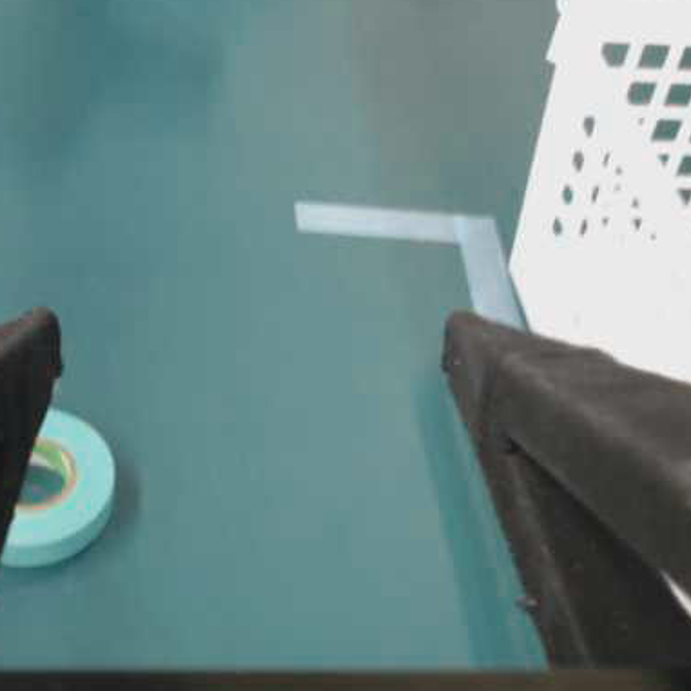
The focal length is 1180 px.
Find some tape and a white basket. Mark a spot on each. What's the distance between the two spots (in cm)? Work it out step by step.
Tape: at (57, 526), depth ≈ 35.9 cm
White basket: at (664, 245), depth ≈ 33.2 cm
Offset across the image ≈ 19.5 cm
Depth offset = 35.9 - 33.2 = 2.7 cm
Distance = √(offset across the image² + depth offset²) = √(19.5² + 2.7²) = 19.7 cm
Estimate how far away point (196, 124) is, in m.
0.535
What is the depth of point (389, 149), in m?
0.536
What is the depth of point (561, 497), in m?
0.129
